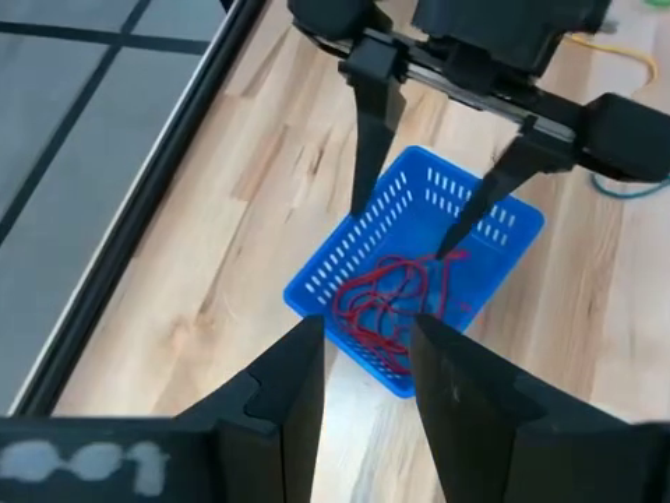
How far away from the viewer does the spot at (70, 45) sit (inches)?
80.1
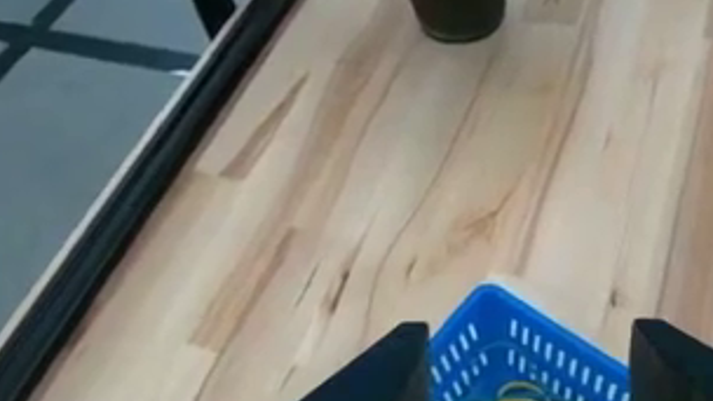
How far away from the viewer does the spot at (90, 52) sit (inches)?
81.0
